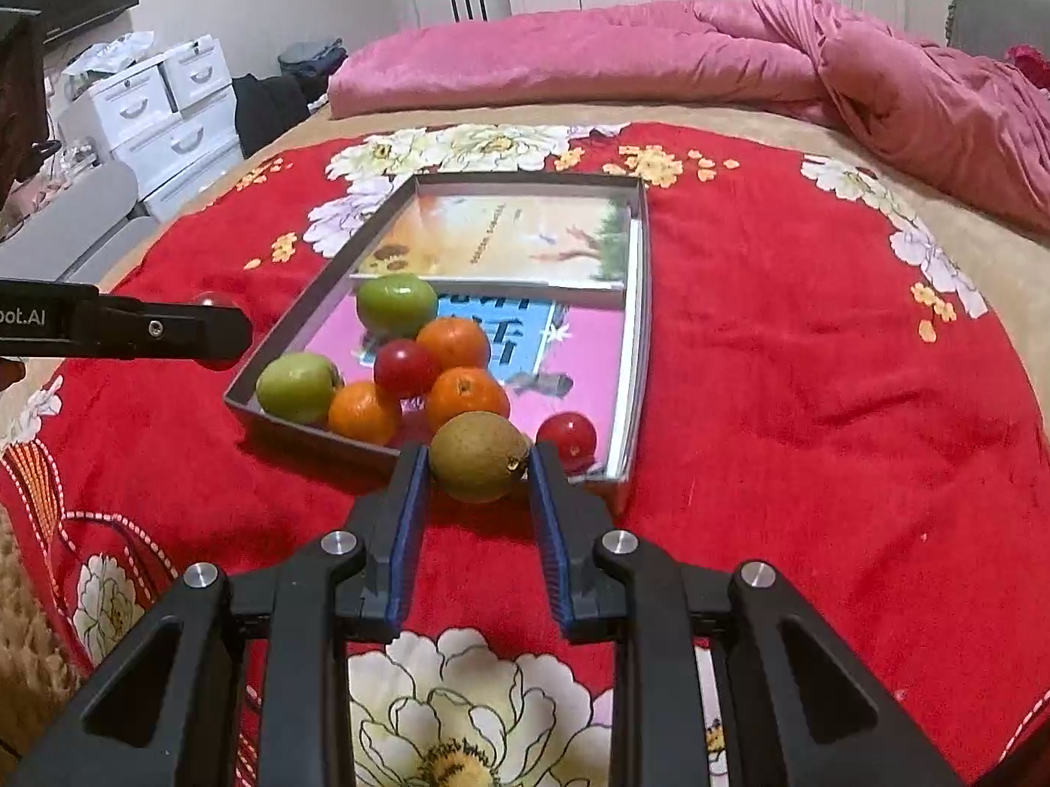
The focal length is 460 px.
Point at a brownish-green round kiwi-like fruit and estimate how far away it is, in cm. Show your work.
Location: (476, 455)
Endpoints: (447, 493), (506, 419)
Span in the image = sqrt((506 - 447)^2 + (493 - 419)^2) = 95 px
Real span ≈ 2.5 cm
Distance from the camera = focal length * real span / span in the image = 460 * 2.5 / 95 = 12.1 cm
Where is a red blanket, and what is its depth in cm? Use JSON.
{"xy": [844, 421], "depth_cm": 20.0}
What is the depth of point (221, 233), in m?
0.47
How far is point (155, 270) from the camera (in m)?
0.44
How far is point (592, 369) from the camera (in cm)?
26.2
